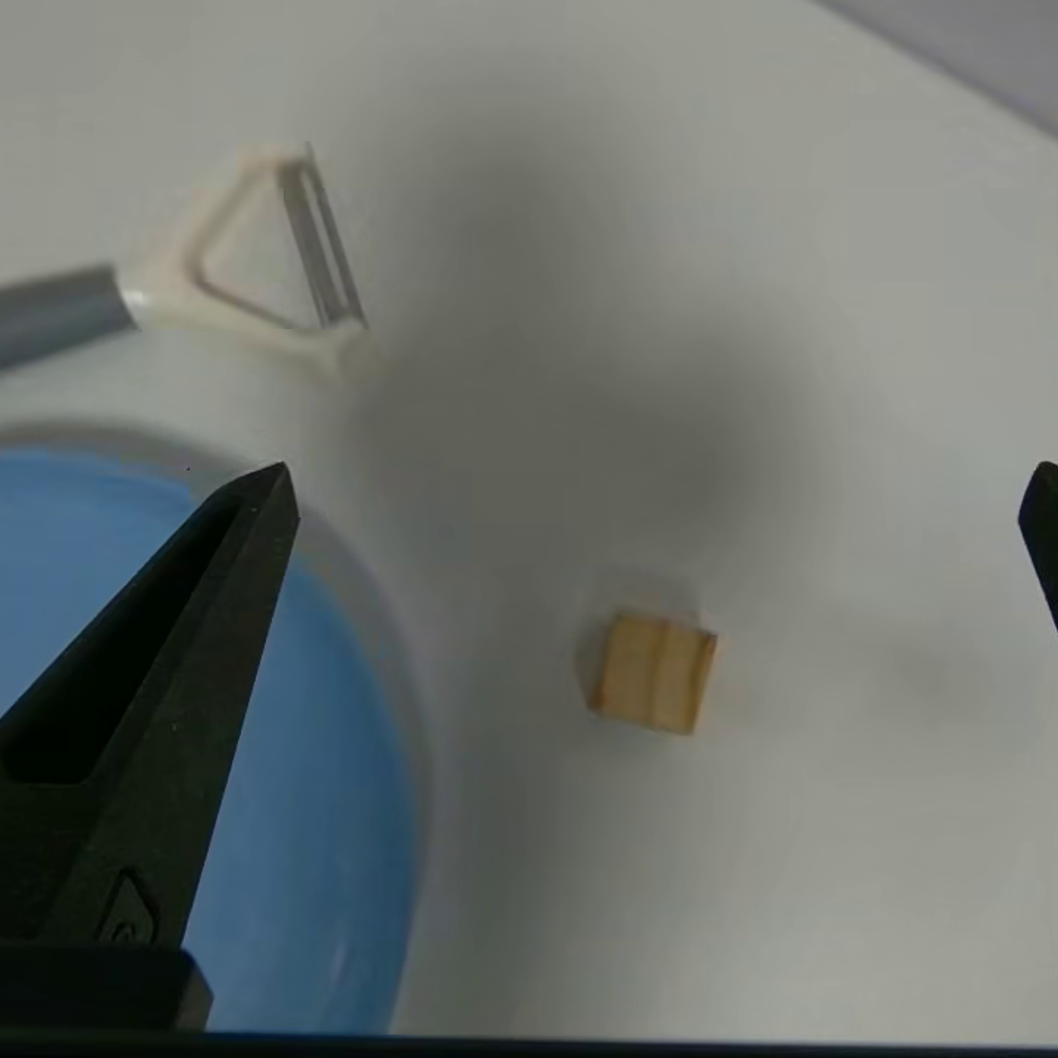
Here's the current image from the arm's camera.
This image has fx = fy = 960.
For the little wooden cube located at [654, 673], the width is 26 millimeters.
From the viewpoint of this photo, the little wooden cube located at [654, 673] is 228 millimeters away.
